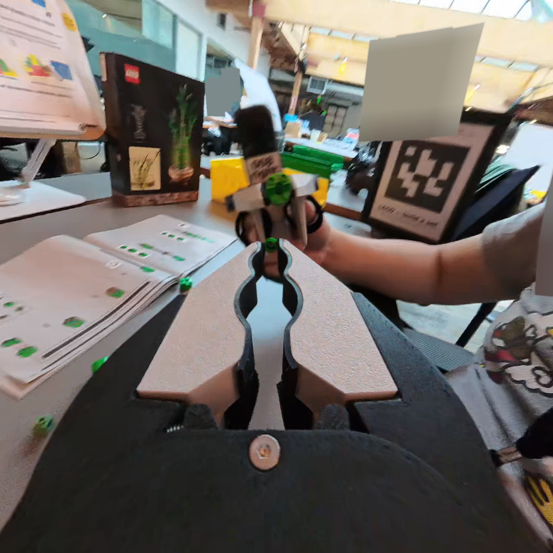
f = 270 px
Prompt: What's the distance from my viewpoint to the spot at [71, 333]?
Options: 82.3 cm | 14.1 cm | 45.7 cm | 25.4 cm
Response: 25.4 cm

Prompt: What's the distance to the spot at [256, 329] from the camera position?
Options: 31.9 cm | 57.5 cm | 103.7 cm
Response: 31.9 cm

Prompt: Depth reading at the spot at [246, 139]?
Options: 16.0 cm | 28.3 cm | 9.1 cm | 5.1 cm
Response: 28.3 cm

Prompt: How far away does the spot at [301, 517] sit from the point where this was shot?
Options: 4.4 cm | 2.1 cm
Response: 4.4 cm

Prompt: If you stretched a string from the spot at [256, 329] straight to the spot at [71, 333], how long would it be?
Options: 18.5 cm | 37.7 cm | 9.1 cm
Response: 18.5 cm

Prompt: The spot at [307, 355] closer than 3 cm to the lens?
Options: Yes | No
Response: No

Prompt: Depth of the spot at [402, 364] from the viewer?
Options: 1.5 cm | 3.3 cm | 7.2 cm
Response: 7.2 cm

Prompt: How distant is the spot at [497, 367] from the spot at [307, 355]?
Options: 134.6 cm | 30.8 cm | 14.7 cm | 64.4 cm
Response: 30.8 cm

